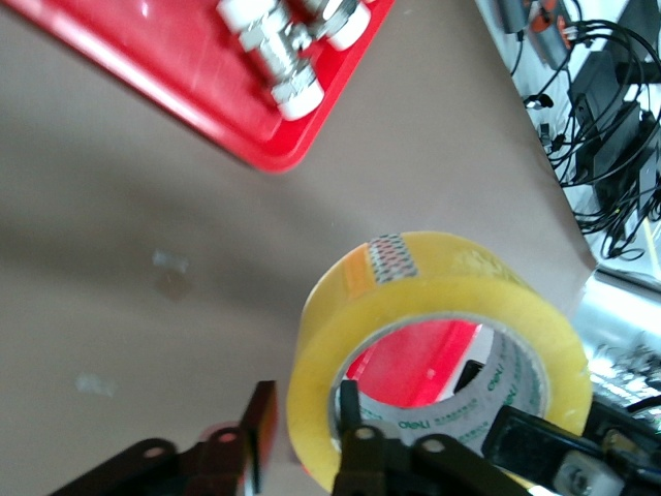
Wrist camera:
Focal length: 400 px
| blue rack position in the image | Can't see any blue rack |
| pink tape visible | False |
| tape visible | True |
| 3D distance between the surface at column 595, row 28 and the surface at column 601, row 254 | 60.7 cm |
